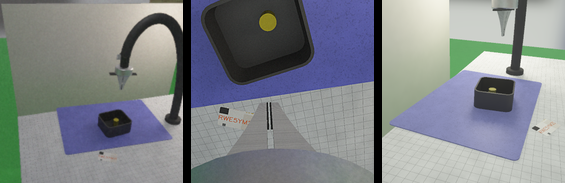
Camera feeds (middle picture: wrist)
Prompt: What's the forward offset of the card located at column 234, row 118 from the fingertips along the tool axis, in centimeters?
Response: about 25.3 centimeters

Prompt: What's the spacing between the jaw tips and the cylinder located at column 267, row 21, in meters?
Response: about 0.201 meters

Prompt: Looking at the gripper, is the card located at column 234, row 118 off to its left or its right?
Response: left

